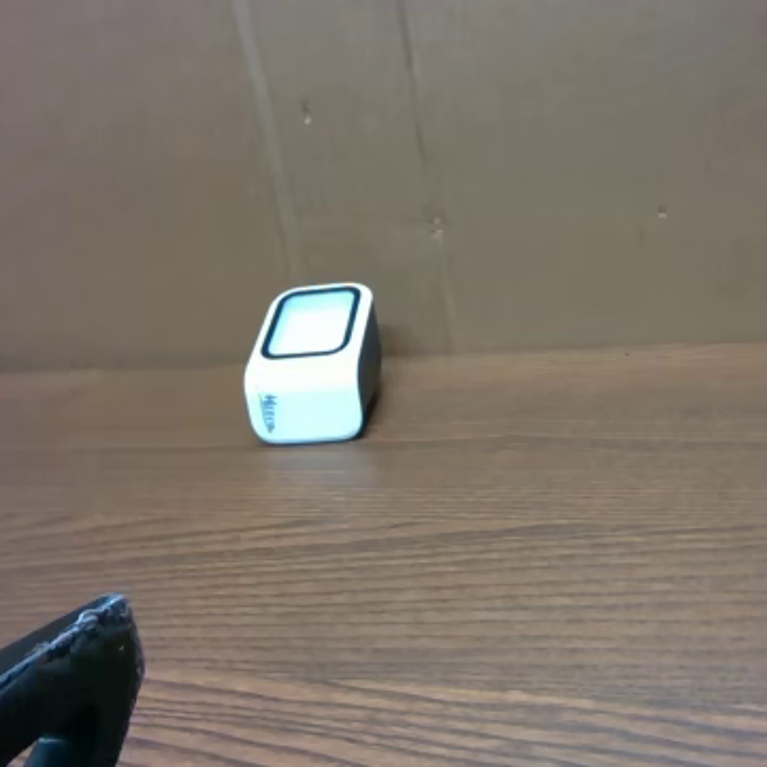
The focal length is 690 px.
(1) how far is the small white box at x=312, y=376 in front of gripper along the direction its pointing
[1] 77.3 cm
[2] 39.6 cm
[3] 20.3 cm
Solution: 2
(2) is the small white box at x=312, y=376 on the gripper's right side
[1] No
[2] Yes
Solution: 1
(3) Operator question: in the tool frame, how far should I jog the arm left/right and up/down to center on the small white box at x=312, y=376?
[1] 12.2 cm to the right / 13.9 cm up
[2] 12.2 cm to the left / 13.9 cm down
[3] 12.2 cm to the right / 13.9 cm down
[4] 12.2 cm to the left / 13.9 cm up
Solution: 2
